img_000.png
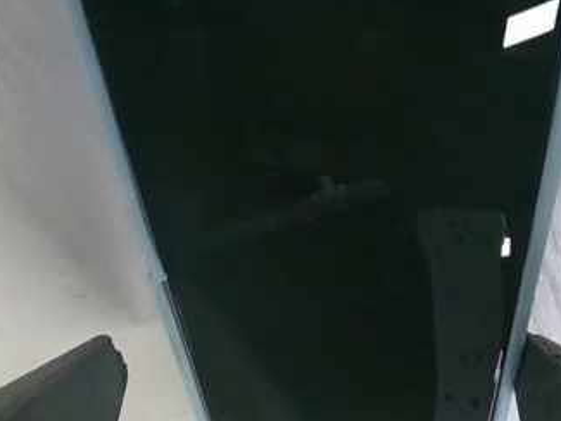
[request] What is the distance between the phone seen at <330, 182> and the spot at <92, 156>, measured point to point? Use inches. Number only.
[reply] 1.8
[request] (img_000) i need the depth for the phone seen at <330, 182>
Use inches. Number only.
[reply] 4.6
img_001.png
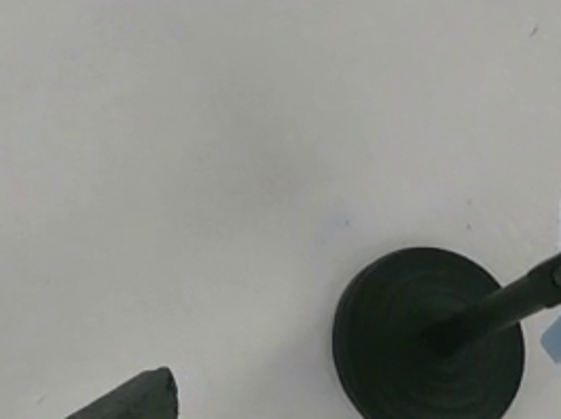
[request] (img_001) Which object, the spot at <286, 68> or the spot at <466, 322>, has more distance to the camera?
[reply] spot at <286, 68>
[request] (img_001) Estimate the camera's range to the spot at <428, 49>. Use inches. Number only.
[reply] 20.8
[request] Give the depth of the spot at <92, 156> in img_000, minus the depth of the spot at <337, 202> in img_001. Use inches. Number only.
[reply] -13.4
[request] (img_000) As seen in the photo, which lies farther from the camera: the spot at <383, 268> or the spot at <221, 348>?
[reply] spot at <221, 348>
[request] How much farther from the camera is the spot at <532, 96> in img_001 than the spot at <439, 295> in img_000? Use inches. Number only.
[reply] 16.1
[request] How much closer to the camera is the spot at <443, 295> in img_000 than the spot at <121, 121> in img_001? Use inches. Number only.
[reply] 12.8
